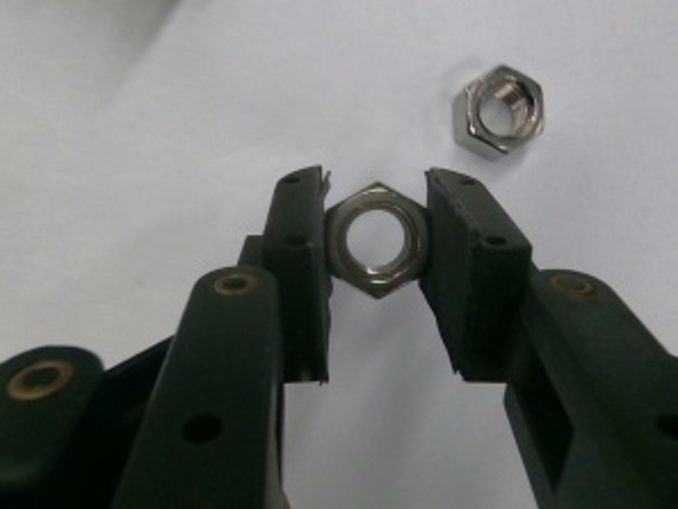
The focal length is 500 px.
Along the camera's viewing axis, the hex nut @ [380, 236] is 13.2 centimetres out.
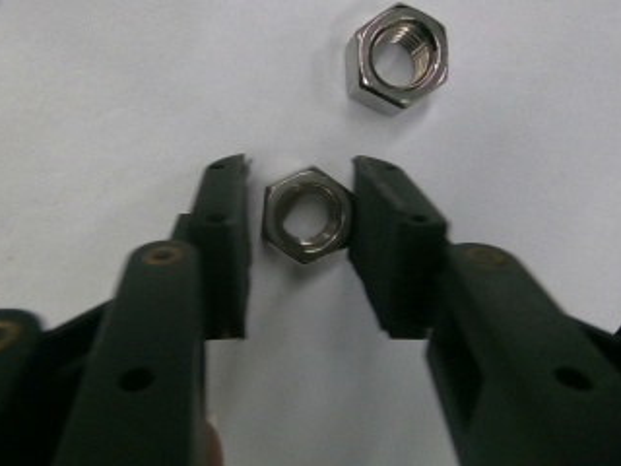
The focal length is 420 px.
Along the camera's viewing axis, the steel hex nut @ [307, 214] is 10.7 centimetres out.
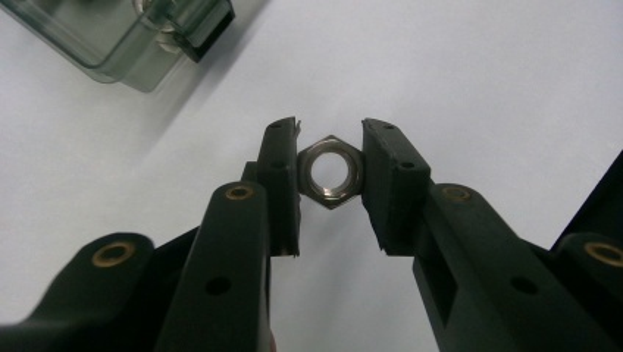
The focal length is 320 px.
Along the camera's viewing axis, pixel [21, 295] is 13.6 centimetres out.
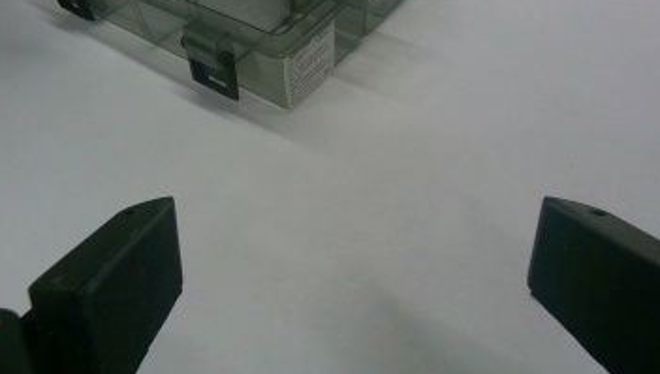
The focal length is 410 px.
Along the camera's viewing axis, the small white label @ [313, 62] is 18.2 centimetres out.
